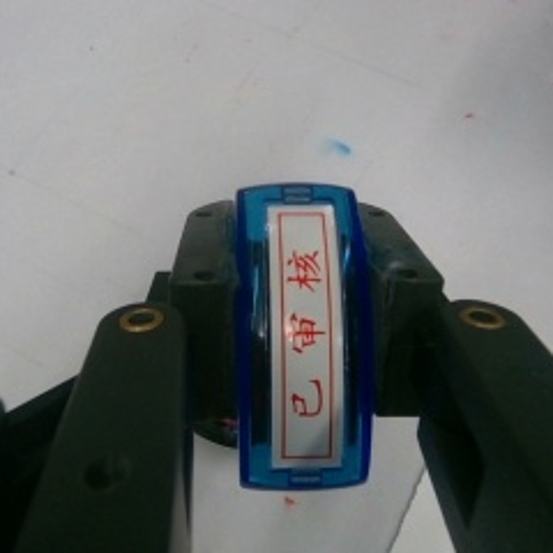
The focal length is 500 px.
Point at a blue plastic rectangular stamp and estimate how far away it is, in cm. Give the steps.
Location: (302, 296)
Endpoints: (238, 336), (369, 336)
Size in pixels = 369 - 238 = 131 px
Actual size: about 2.3 cm
Distance = focal length * actual size / size in pixels = 500 * 2.3 / 131 = 8.8 cm
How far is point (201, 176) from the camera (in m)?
0.208
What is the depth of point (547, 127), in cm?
21.3
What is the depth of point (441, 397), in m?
0.078
